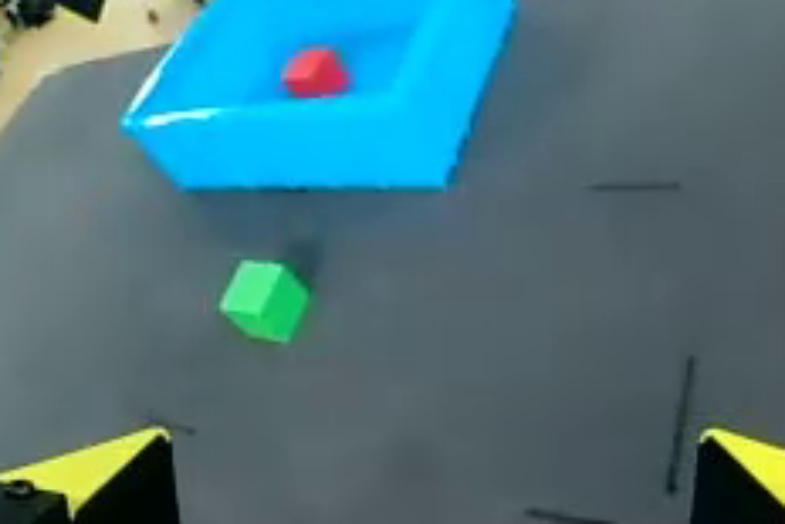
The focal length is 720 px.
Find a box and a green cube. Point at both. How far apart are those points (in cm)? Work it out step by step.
Box: at (414, 120), depth ≈ 36.2 cm
Green cube: at (258, 299), depth ≈ 35.2 cm
Gap across the image ≈ 12.0 cm
Depth gap = 36.2 − 35.2 = 1.0 cm
Straight-line distance = √(gap across the image² + depth gap²) = √(12.0² + 1.0²) = 12.0 cm
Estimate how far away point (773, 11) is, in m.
0.386
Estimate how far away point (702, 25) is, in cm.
40.1
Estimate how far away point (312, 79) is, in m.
0.460
